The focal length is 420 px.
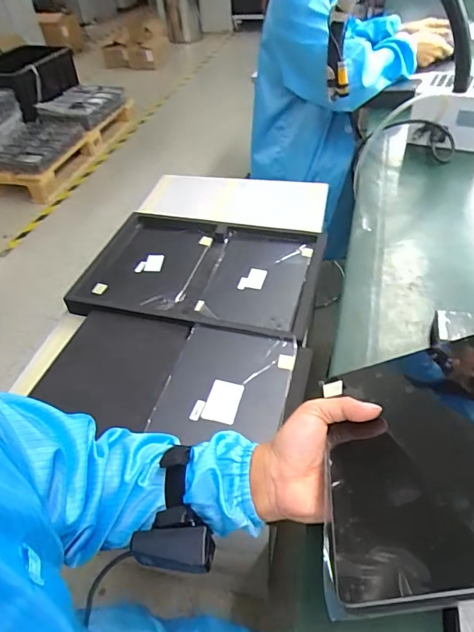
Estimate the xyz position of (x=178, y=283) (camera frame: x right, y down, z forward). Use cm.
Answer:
(-10.5, -5.8, 76.5)

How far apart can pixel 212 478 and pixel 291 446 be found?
0.07 meters

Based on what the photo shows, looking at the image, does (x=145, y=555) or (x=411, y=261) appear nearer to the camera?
(x=145, y=555)

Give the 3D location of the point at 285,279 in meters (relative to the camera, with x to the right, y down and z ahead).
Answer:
(0.087, -0.065, 0.757)

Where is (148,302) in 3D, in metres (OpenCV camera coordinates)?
(-0.152, -0.023, 0.727)

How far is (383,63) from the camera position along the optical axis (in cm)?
100.8

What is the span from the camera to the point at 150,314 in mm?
701

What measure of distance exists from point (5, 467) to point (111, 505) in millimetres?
151

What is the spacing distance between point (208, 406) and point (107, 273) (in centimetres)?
34.8

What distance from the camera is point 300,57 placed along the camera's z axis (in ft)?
3.23

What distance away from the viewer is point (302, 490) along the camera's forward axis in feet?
1.21

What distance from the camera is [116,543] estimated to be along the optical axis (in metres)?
0.40

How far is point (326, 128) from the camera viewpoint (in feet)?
3.68

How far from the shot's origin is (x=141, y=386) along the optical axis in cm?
61.7

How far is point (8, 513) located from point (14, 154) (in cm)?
200.7

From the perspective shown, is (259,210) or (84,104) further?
(84,104)

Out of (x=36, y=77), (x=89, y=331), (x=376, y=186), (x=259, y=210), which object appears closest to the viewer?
(x=89, y=331)

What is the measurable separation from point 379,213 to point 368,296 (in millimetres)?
211

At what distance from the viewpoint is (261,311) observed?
2.281 feet

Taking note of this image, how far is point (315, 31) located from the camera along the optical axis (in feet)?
3.08

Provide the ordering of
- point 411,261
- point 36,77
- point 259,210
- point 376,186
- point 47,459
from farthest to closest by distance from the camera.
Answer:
point 36,77 → point 259,210 → point 376,186 → point 411,261 → point 47,459

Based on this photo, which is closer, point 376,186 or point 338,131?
point 376,186

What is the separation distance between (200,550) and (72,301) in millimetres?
490
